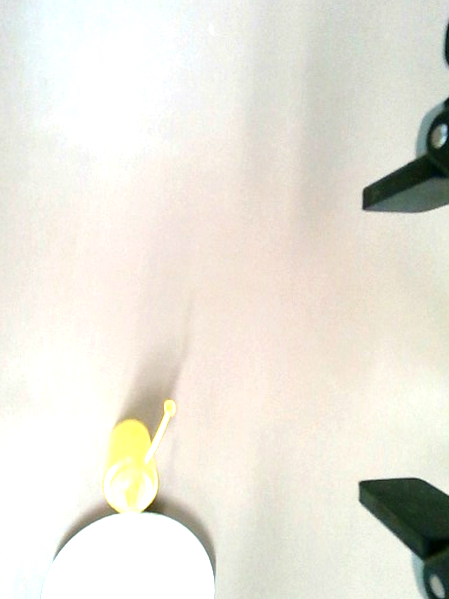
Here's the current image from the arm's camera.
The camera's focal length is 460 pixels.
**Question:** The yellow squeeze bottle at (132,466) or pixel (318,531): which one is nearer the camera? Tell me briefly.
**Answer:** The yellow squeeze bottle at (132,466) is nearer the lens.

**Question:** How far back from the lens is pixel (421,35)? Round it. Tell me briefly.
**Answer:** Looks like 62 cm.

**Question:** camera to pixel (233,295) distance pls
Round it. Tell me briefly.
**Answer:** Maybe 56 cm.

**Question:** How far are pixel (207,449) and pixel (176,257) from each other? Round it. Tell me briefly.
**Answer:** Best guess: 24 cm.

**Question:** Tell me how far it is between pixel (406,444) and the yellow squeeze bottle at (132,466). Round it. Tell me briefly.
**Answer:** The distance is about 40 cm.

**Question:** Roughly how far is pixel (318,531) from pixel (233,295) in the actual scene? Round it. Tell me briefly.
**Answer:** I get 33 cm.

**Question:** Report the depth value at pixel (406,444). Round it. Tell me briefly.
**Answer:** Estimated at 62 cm.

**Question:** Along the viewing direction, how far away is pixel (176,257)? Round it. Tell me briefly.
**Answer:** It's roughly 55 cm from the lens.

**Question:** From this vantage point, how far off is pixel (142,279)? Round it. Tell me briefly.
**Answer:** About 54 cm from the camera.

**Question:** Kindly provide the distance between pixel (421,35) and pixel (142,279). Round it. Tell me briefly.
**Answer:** My estimate is 49 cm.

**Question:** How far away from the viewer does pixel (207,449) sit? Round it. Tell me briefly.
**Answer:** Depth: 56 cm.

